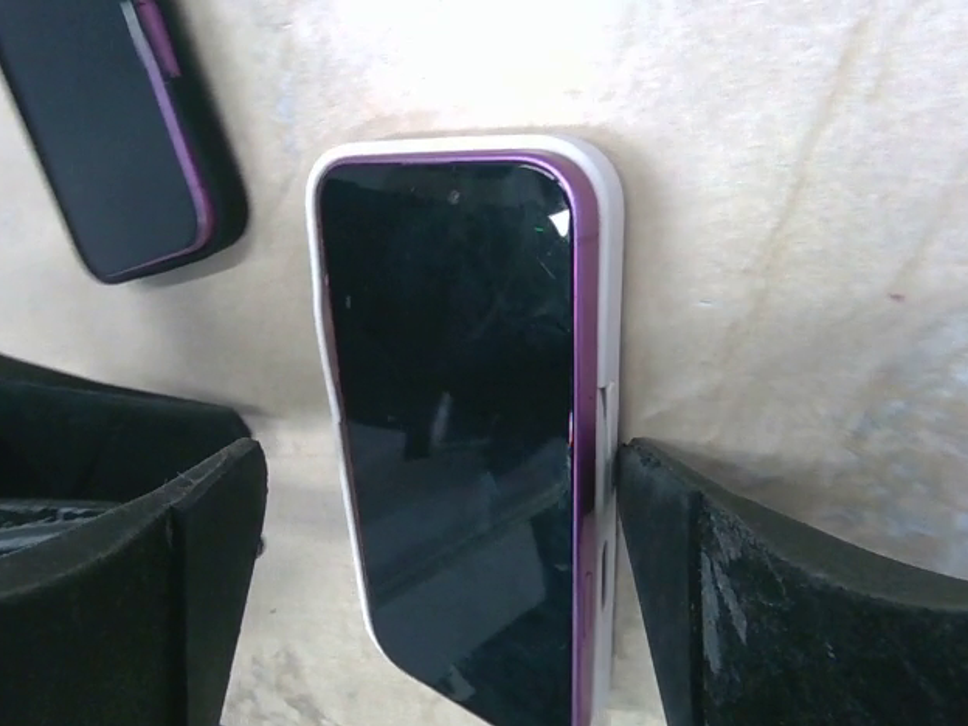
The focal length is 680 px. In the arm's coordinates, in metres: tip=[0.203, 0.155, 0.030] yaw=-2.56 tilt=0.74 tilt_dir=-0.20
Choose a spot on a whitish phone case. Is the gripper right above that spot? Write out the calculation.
Whitish phone case: pixel (611, 312)
Where the gripper would land: (454, 443)
Error right in the image ≈ 0.031 m
Error up in the image ≈ 0.035 m
Image right, in the arm's axes = (cos(yaw), sin(yaw)) = (cos(-2.56), sin(-2.56)) = (-0.836, -0.549)
Image up, in the arm's axes = (-sin(yaw), cos(yaw)) = (0.549, -0.836)
Move = error right × image right + error up × image up = 0.031 × (-0.836, -0.549) + 0.035 × (0.549, -0.836) = (-0.007, -0.046) m
Goal = tip + move = (0.203, 0.155) + (-0.007, -0.046) = (0.196, 0.109) m
Length of the move = √((-0.007)² + (-0.046)²) = 0.047 m
Lined up (within 0.02 m)? 0.047 ≥ 0.02, so no
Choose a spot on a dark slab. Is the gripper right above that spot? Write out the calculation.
Dark slab: pixel (106, 140)
Where the gripper would land: (454, 443)
Error right in the image ≈ -0.115 m
Error up in the image ≈ 0.062 m
Image right, in the arm's axes = (cos(yaw), sin(yaw)) = (cos(-2.56), sin(-2.56)) = (-0.836, -0.549)
Image up, in the arm's axes = (-sin(yaw), cos(yaw)) = (0.549, -0.836)
Move = error right × image right + error up × image up = -0.115 × (-0.836, -0.549) + 0.062 × (0.549, -0.836) = (0.130, 0.011) m
Goal = tip + move = (0.203, 0.155) + (0.130, 0.011) = (0.333, 0.166) m
Length of the move = √(0.130² + 0.011²) = 0.130 m
Lined up (within 0.02 m)? 0.130 ≥ 0.02, so no
